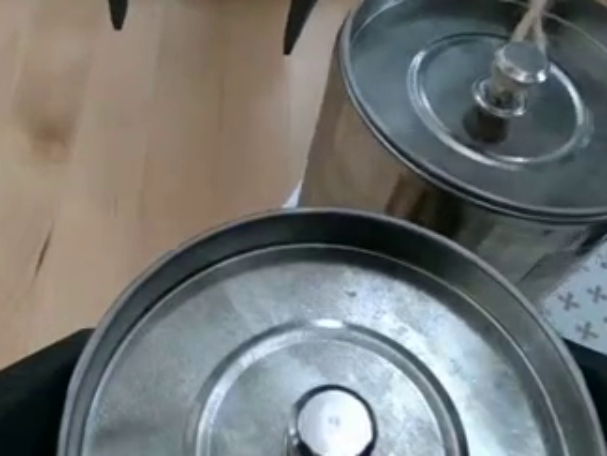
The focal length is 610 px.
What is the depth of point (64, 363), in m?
0.090
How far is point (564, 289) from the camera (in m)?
0.205
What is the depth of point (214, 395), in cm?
8.5
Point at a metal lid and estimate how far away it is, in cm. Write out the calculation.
Position in the image: (319, 338)
Edges: (67, 403), (588, 400)
Apparent size = √((588 − 67)² + (403 − 400)²) = 521 px
Real size ≈ 7.4 cm
Distance from the camera = focal length × real size / apparent size = 610 × 7.4 / 521 = 8.7 cm
